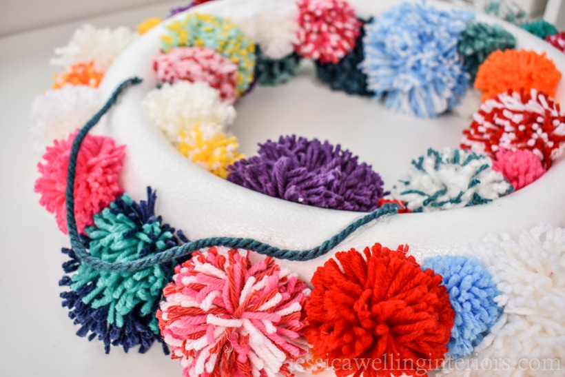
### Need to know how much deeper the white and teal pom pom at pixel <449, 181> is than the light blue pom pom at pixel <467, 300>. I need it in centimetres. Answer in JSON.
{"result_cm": 6.5}

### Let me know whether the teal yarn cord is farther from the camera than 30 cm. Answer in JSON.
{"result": true}

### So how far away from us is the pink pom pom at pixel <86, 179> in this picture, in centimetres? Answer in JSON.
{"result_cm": 44.5}

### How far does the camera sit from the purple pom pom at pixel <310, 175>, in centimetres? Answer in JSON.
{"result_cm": 44.3}

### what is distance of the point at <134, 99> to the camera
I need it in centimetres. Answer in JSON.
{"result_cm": 50.4}

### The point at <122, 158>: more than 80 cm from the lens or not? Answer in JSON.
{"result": false}

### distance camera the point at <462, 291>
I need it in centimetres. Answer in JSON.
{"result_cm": 38.1}

